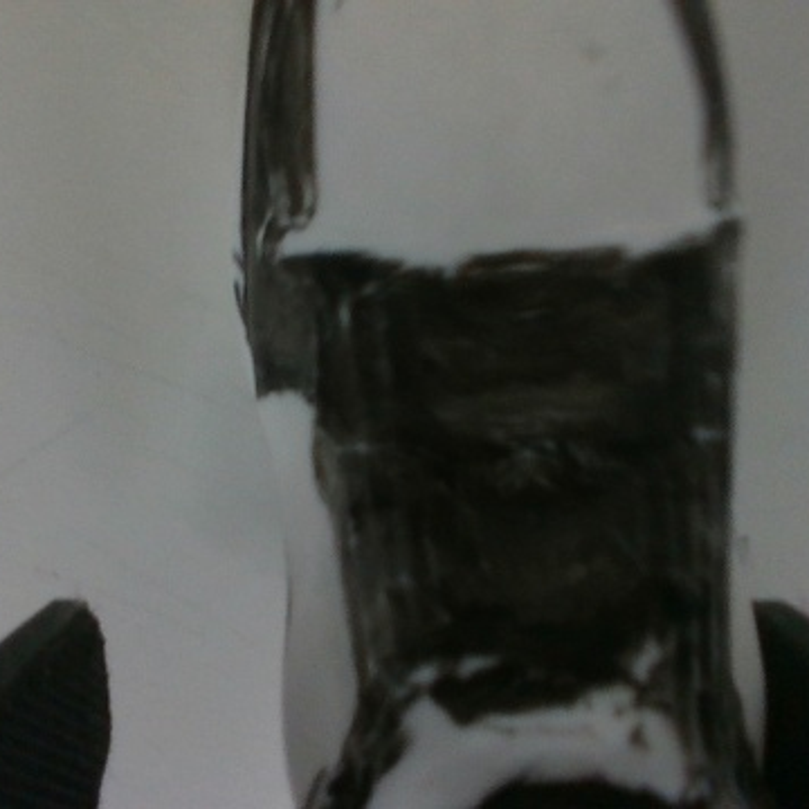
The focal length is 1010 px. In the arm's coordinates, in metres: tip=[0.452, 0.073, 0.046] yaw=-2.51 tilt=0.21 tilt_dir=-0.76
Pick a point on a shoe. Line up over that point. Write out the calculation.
Shoe: at (508, 428)
Spot straight below the gripper: (414, 570)
Gap right in the picture: about 0.006 m
Gap up in the picture: about 0.035 m
Picture right, in the arm's axes = (cos(yaw), sin(yaw)) = (cos(-2.51), sin(-2.51)) = (-0.807, -0.590)
Picture up, in the arm's axes = (-sin(yaw), cos(yaw)) = (0.590, -0.807)
Move = gap right * picture right + gap up * picture up = 0.006 * (-0.807, -0.590) + 0.035 * (0.590, -0.807) = (0.016, -0.032) m
Goal = tip + move = (0.452, 0.073) + (0.016, -0.032) = (0.468, 0.041) m
Length of the move = sqrt(0.016^2 + (-0.032)^2) = 0.036 m
Already lined up (within 0.02 m)? 0.036 >= 0.02, so no
